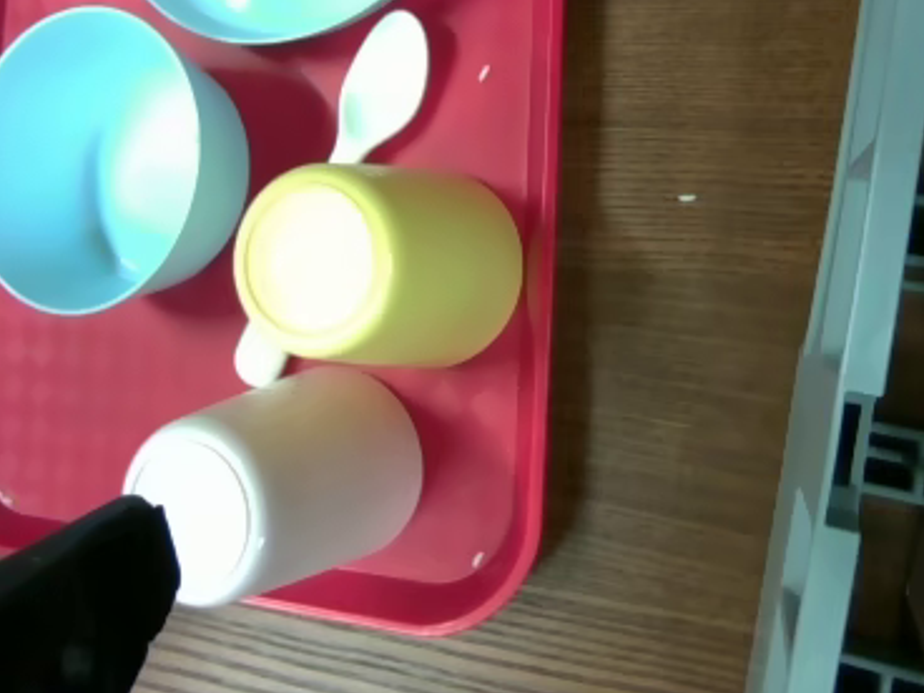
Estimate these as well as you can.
[request] Which way, left or right, would I slide the gripper in a photo edit to move it away from the white spoon seen at (387, 76)?
[reply] right
[request] Between the bowl seen at (104, 146) and the image centre, which has the smaller pixel x-coordinate, the object or the centre?
[reply] the object
